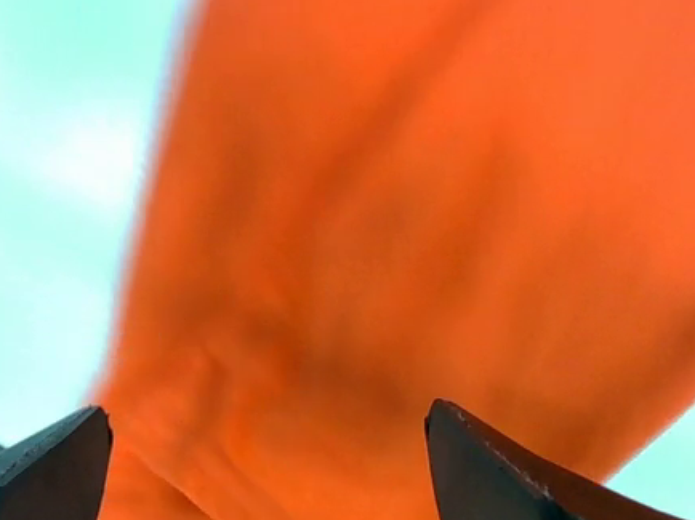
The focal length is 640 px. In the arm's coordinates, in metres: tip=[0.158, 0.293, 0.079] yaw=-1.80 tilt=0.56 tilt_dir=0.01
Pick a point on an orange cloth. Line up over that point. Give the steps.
Orange cloth: pixel (490, 181)
Where the gripper would land: (301, 336)
Error right in the picture ≈ 0.055 m
Error up in the picture ≈ 0.049 m
Picture right, in the arm's axes = (cos(yaw), sin(yaw)) = (cos(-1.80), sin(-1.80)) = (-0.227, -0.974)
Picture up, in the arm's axes = (-sin(yaw), cos(yaw)) = (0.974, -0.227)
Move = error right * picture right + error up * picture up = 0.055 * (-0.227, -0.974) + 0.049 * (0.974, -0.227) = (0.035, -0.065) m
Target = tip + move = (0.158, 0.293) + (0.035, -0.065) = (0.193, 0.228) m
Distance to move = sqrt(0.035^2 + (-0.065)^2) = 0.074 m
Already lined up (within 0.02 m)? 0.074 >= 0.02, so no
